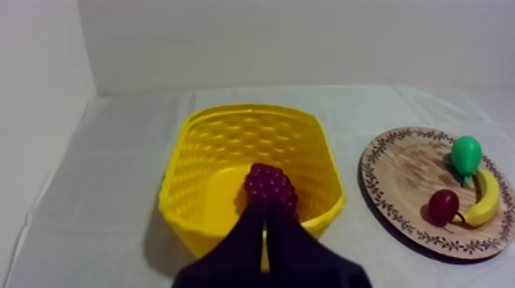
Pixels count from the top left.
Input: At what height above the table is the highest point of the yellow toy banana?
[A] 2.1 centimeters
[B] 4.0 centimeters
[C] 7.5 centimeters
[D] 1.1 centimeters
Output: [B] 4.0 centimeters
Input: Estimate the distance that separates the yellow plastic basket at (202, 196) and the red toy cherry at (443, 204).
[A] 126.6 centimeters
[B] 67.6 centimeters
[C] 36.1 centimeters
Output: [C] 36.1 centimeters
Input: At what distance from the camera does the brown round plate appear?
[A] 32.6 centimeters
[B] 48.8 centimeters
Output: [B] 48.8 centimeters
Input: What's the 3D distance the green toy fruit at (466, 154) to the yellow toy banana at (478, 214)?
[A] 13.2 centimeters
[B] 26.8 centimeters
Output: [A] 13.2 centimeters
